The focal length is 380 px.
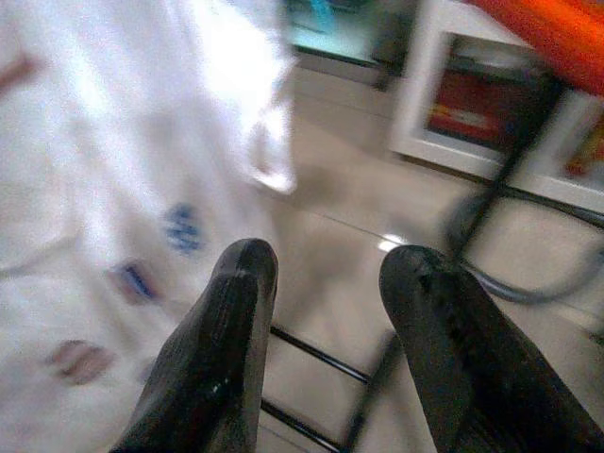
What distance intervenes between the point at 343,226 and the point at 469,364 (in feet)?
2.958

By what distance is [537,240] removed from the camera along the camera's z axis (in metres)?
0.893

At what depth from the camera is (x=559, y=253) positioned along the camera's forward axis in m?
0.872

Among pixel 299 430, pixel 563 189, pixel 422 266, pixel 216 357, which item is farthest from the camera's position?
pixel 563 189

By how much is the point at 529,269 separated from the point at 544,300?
79mm

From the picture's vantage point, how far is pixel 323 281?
2.868 ft

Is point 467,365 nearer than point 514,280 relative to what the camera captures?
Yes

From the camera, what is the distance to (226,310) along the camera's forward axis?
0.218ft

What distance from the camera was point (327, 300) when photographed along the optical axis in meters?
0.849

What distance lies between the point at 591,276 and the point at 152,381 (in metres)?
1.017

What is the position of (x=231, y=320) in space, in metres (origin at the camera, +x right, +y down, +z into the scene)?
(-0.012, 0.017, 0.065)

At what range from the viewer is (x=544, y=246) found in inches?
34.78

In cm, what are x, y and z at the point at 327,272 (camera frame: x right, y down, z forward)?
(5.9, 11.8, 88.7)

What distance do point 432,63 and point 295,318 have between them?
0.690 metres

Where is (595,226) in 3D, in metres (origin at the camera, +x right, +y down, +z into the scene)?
(0.708, 0.012, 0.904)

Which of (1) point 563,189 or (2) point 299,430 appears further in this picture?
(1) point 563,189

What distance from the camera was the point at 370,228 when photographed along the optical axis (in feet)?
3.116

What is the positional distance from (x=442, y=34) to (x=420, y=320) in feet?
3.166

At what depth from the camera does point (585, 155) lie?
34.94 inches

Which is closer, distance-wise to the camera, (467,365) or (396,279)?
(467,365)

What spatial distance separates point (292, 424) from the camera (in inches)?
27.16

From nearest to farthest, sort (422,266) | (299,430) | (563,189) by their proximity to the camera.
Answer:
1. (422,266)
2. (299,430)
3. (563,189)

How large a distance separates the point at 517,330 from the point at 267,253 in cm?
5.5
